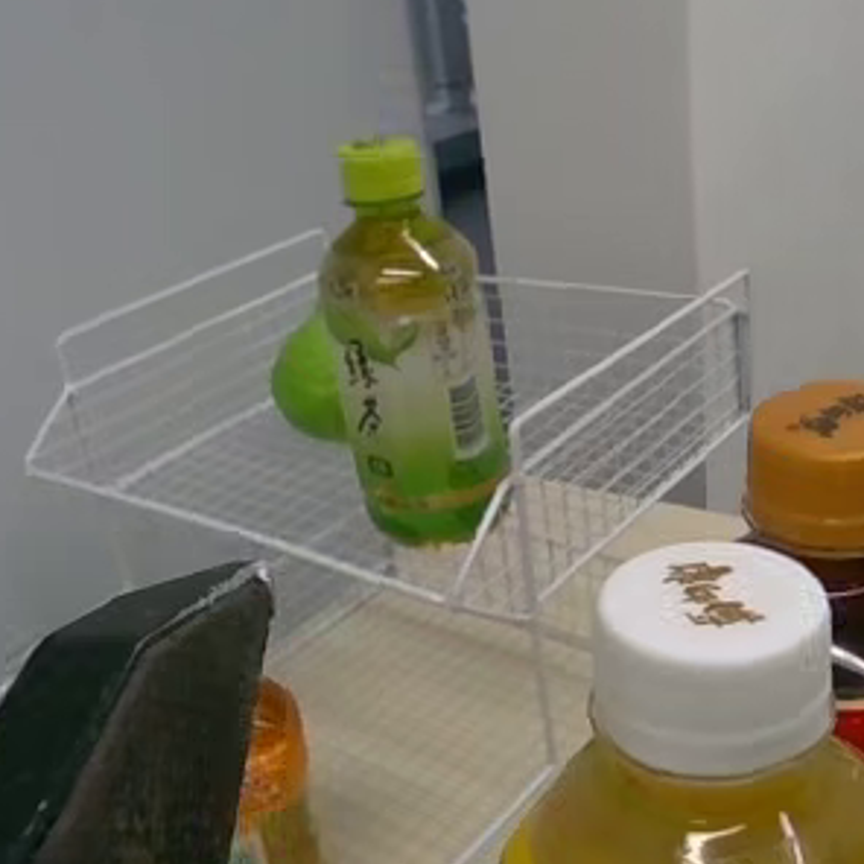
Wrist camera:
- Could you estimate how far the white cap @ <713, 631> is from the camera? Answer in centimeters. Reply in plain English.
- In this image, the depth of the white cap @ <713, 631> is roughly 13.4 cm.
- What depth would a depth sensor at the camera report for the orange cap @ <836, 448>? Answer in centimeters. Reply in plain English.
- The orange cap @ <836, 448> lies at roughly 17.9 cm from the camera.
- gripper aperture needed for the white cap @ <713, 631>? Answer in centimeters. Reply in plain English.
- For the white cap @ <713, 631>, the width is 2.8 cm.
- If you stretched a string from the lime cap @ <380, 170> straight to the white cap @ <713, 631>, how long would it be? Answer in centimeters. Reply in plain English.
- As the crow flies, the lime cap @ <380, 170> to the white cap @ <713, 631> is 32.2 cm.
